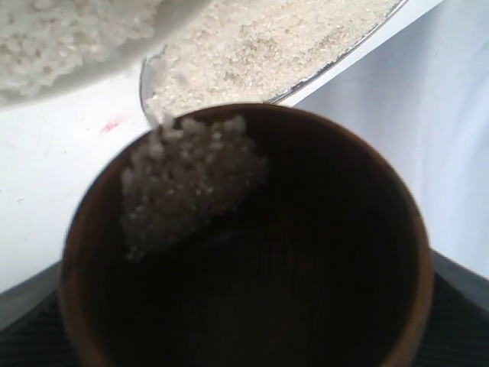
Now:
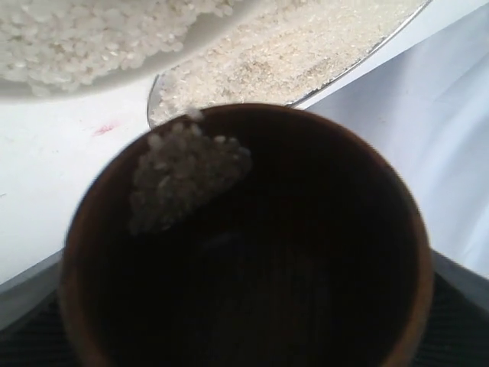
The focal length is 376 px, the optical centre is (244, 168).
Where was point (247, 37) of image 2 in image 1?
[237, 12]
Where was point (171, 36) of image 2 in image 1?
[136, 20]
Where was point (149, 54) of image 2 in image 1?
[116, 44]
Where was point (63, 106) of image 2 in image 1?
[59, 107]
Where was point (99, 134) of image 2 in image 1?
[105, 132]
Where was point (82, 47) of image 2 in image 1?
[30, 44]
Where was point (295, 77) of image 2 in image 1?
[306, 51]
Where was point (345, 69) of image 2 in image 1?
[362, 36]
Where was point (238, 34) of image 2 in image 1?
[226, 10]
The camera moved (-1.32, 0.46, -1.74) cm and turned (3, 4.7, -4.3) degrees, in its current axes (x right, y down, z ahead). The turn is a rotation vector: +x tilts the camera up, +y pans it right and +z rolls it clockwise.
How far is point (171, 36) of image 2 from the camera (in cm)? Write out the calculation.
In image 1: (136, 20)
Lens distortion: small
With the camera's turn undone = (136, 20) rotated by (-3, -4.7, 4.3) degrees = (115, 30)
Shift in x = 115 - 171 = -56 px
Pixels from centre = 115 - 244 = -129 px
Depth = (focal length × move right - pixels from centre × move ahead) / shift = (376 × (-1.32) - (-129) × (-1.74)) / (-56) = (-496.32 - 224.46) / (-56) = -720.78 / (-56) = 12.9 cm
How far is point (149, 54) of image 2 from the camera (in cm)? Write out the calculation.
In image 1: (116, 44)
Lens distortion: small
With the camera's turn undone = (116, 44) rotated by (-3, -4.7, 4.3) degrees = (92, 52)
Shift in x = 92 - 149 = -57 px
Pixels from centre = 92 - 244 = -152 px
Depth = (focal length × move right - pixels from centre × move ahead) / shift = (376 × (-1.32) - (-152) × (-1.74)) / (-57) = (-496.32 - 264.48) / (-57) = -760.8 / (-57) = 13.3 cm
